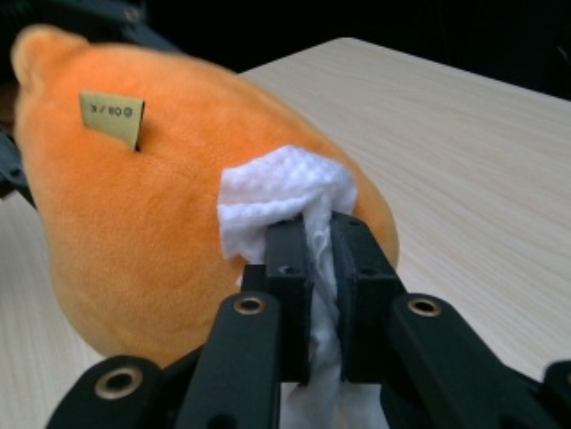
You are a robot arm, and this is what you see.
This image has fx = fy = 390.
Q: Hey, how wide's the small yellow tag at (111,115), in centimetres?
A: About 1.0 centimetres across.
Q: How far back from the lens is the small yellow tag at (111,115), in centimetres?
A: Depth: 9.4 centimetres.
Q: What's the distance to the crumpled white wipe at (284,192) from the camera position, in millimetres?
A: The camera is 98 millimetres from the crumpled white wipe at (284,192).
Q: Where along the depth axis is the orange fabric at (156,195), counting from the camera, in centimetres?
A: That's 9.6 centimetres.
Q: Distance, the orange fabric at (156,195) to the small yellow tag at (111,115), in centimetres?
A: They're about 2.2 centimetres apart.
